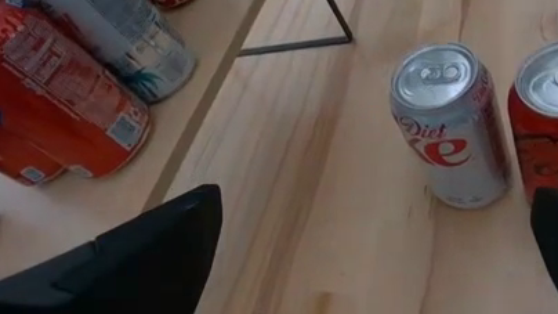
Input: Along the viewing direction, how far away is point [207, 29]? Give it in cm.
Output: 37.6 centimetres
Input: How far off is point [119, 220] from whoever took this picture? Give it in cm.
Output: 28.8 centimetres
Input: Give me the depth of point [464, 295]. Give it in cm.
Output: 30.0 centimetres
Input: Hey, which is nearer the camera, point [17, 259] or point [89, 267]?
Output: Point [89, 267]
Input: camera to point [365, 15] longer than camera to point [4, 253]?
Output: Yes
